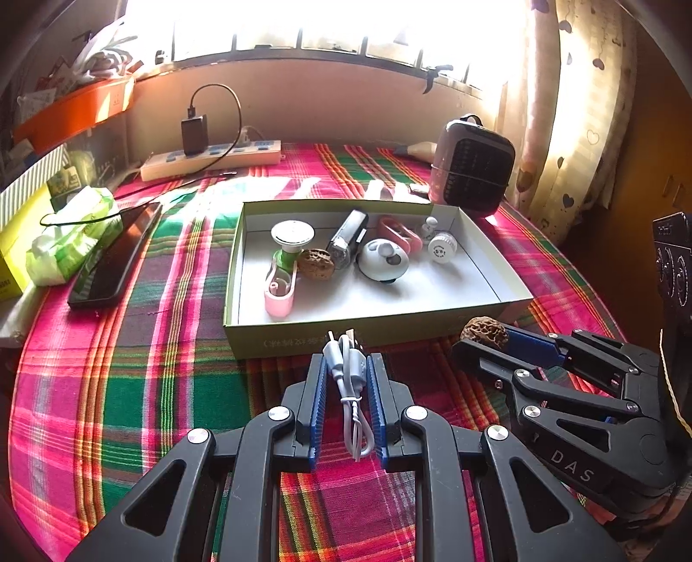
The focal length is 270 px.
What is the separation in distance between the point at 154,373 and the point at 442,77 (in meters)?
0.748

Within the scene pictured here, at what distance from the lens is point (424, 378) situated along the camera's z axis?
0.169 m

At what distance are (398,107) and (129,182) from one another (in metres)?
0.584

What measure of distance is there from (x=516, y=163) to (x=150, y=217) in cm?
66.3

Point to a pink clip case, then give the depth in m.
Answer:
(280, 290), 0.188 m

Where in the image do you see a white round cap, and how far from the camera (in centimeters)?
[442, 247], 24.4 centimeters

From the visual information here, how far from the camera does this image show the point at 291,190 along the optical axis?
12.73 inches

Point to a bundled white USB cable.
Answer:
(348, 380)

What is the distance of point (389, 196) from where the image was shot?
1.150 feet

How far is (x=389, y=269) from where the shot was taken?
0.707 feet

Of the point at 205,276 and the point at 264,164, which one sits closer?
the point at 205,276

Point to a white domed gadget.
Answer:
(382,260)

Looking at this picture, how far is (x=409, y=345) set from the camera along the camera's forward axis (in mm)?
185

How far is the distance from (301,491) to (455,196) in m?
0.358

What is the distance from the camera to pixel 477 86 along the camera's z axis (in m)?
0.478

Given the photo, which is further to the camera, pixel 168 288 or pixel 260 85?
pixel 260 85

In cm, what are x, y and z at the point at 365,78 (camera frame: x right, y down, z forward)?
(4.1, -46.5, 43.7)

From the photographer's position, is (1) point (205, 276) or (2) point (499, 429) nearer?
(2) point (499, 429)

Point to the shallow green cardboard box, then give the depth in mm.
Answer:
(367, 332), 162 mm

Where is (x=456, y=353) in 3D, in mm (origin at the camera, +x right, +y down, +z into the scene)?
(64, 35, 142)

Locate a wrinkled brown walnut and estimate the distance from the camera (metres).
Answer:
(484, 330), 0.138 metres

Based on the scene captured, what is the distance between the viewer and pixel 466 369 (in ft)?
0.451

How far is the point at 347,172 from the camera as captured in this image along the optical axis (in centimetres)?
39.6
